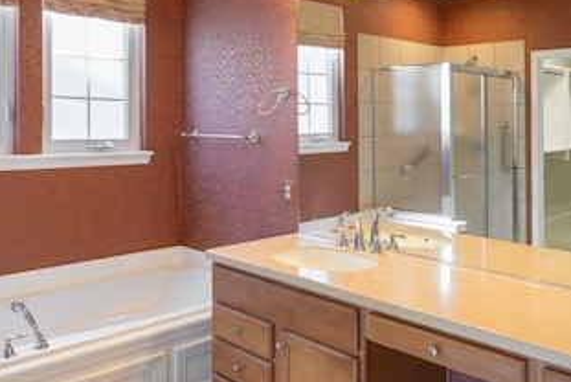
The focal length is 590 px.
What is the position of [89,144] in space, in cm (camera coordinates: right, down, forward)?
(-104, -25, 302)

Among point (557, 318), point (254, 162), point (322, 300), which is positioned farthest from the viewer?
point (254, 162)

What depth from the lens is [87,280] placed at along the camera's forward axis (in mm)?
3033

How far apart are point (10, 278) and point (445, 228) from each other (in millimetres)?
2007

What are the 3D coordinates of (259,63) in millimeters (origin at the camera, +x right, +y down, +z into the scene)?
(-138, -648, 2962)

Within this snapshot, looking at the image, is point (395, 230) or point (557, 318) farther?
point (395, 230)

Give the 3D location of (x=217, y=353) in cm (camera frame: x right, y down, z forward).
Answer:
(-28, 65, 236)

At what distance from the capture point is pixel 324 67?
8.82ft

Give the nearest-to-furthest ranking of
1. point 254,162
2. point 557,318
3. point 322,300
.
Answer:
point 557,318, point 322,300, point 254,162

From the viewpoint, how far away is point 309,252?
2495 mm

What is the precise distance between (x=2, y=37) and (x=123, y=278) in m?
1.39

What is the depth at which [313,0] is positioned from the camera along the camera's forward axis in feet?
8.84

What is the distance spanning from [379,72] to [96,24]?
1.54m

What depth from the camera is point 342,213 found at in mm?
2662

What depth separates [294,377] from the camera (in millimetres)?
2039

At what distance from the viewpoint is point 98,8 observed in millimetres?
2940

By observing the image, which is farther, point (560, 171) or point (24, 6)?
point (24, 6)

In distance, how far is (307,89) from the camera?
9.05ft

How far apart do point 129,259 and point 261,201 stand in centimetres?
85

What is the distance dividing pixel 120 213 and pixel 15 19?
113cm

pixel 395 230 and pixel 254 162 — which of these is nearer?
pixel 395 230

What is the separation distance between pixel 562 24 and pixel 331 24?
98 centimetres

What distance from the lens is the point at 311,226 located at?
9.11 feet
